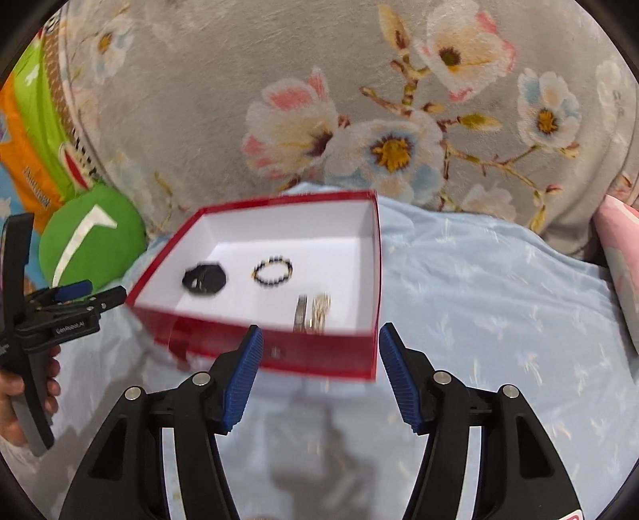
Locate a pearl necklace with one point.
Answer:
(316, 315)

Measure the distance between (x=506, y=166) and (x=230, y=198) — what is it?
54.0cm

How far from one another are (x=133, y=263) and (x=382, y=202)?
1.981 feet

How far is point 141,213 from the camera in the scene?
20.83 inches

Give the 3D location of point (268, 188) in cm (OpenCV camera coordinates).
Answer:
(-9.9, -15.4, 44.8)

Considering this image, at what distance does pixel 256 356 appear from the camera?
0.338 ft

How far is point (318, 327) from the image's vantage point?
0.958 ft

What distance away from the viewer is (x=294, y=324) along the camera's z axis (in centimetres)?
30.4

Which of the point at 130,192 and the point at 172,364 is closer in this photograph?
the point at 172,364

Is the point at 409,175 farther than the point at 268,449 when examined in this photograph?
Yes

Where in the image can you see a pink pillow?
(618, 259)

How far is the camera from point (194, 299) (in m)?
0.365

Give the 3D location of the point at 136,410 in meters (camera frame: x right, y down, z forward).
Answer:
(-0.058, 0.044, 0.052)

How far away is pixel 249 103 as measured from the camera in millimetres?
319

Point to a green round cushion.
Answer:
[92,236]

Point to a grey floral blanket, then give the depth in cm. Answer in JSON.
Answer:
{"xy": [359, 100], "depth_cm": 30.7}

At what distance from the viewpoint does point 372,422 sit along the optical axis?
0.205 m

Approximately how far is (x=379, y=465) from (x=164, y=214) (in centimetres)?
63.9

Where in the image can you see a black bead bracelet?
(272, 272)

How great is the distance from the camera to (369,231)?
0.403 m

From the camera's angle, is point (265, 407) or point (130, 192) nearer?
point (265, 407)

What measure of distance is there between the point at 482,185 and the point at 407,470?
17.70 inches

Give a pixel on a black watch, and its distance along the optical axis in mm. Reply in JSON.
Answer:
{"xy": [204, 279], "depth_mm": 349}
